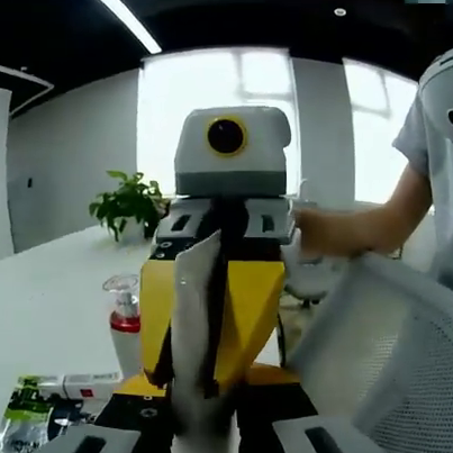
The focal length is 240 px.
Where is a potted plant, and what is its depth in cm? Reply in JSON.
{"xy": [137, 205], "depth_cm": 104.5}
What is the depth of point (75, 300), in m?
0.531
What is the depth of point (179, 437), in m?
0.072
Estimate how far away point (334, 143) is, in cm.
204.5
